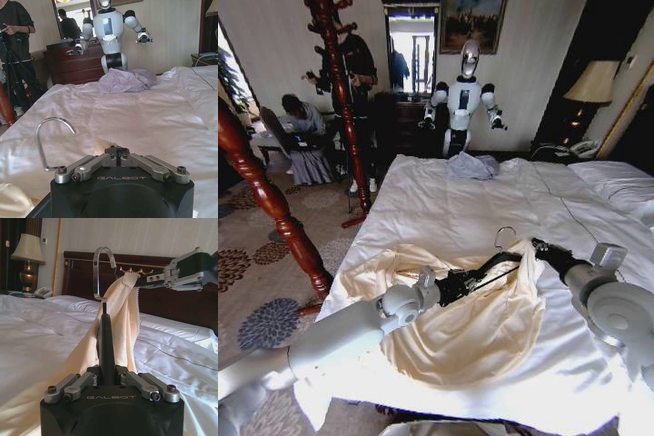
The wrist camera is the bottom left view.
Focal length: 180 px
Can you tell how far the silver hook at (102, 268) is from the camera, in m? Reply in plain English. Measured from the camera, the silver hook at (102, 268) is 1.96 metres away.
what is distance of the spot at (56, 348) to the camera
Answer in m. Reply in plain English. The spot at (56, 348) has a depth from the camera of 0.72 metres.
What margin of depth does the spot at (53, 304) have over the spot at (143, 357), in m? Reply in plain English. The extra depth of the spot at (53, 304) over the spot at (143, 357) is 0.80 metres.
